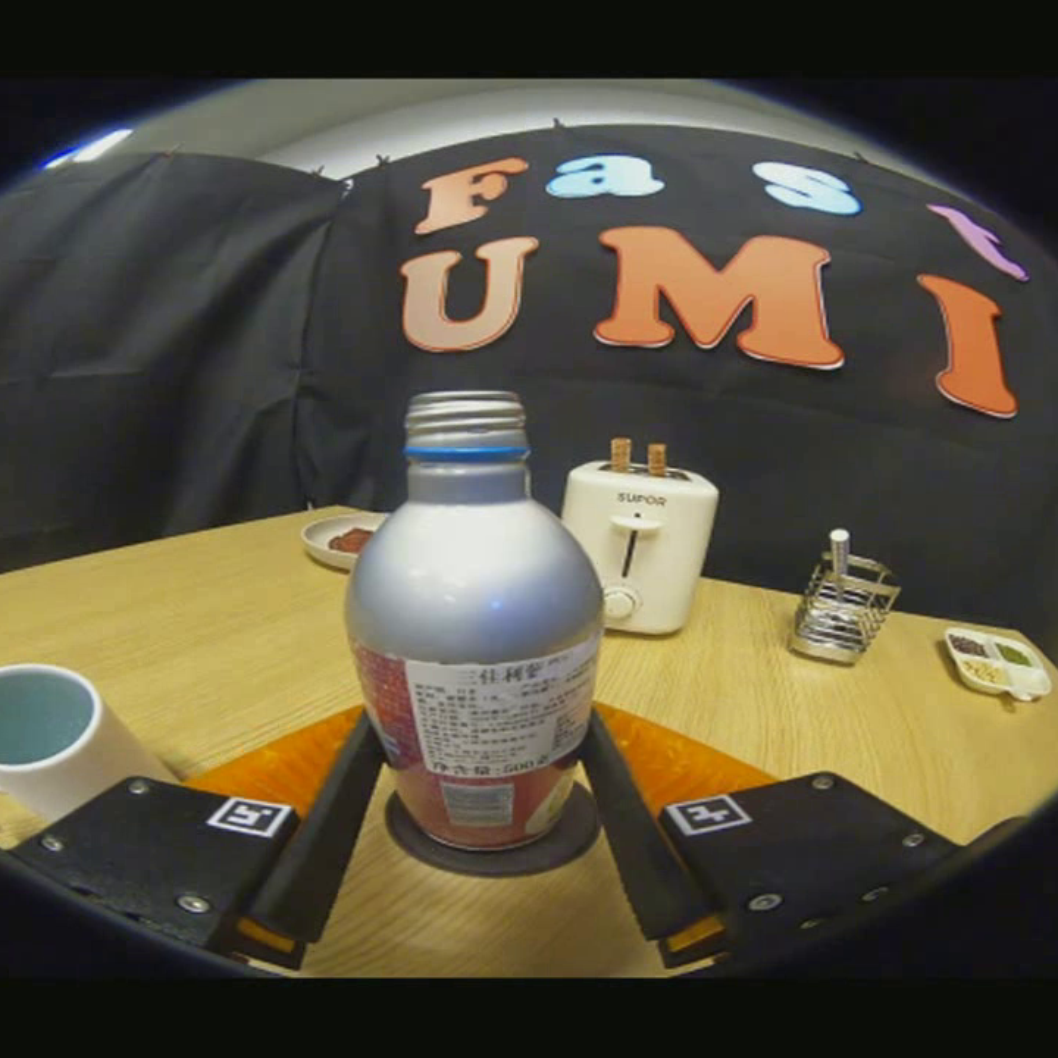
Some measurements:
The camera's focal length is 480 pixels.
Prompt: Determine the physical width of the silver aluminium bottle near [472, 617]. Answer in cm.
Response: roughly 5.9 centimetres

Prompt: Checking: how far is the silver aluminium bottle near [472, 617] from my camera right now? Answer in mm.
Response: About 96 millimetres from the camera.

